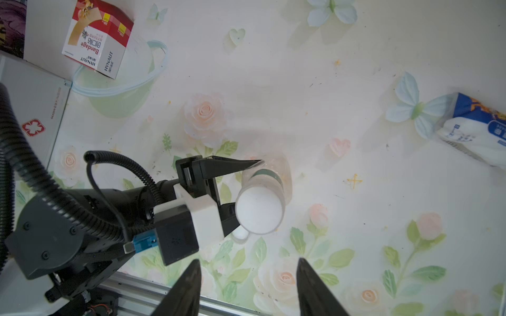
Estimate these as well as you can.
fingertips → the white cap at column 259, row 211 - 0.046 m
